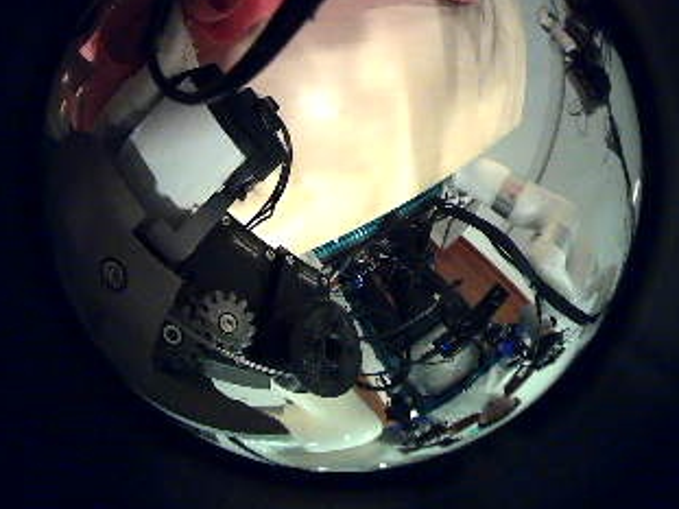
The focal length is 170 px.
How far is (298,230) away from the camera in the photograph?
0.191 m

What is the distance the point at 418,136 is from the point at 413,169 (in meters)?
0.047

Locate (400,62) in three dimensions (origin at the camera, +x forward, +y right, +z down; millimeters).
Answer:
(69, 58, -155)

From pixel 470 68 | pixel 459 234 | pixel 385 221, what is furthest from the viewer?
pixel 459 234

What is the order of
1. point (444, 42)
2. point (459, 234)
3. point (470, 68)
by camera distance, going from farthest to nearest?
point (459, 234) > point (470, 68) > point (444, 42)

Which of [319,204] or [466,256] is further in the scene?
[466,256]

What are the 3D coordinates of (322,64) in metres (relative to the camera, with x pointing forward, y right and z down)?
(0.060, -0.014, -0.125)

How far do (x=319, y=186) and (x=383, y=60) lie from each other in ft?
0.440

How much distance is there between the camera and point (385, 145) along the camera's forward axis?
13.9cm

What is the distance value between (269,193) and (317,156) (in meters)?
0.056

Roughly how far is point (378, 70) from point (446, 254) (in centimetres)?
166.7

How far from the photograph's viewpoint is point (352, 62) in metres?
0.063

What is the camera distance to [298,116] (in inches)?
3.54

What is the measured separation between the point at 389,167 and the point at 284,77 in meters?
0.144

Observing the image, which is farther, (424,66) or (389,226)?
(389,226)

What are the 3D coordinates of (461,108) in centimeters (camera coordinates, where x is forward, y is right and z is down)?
(13.0, 18.0, -17.5)

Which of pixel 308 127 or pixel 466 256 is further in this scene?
pixel 466 256

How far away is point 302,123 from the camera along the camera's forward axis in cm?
9.5

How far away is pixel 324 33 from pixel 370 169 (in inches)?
5.35

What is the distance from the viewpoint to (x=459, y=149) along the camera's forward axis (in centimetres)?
19.5

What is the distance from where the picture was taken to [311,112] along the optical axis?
9.0cm

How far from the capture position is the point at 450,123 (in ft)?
0.477

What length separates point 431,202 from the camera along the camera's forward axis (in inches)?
14.24
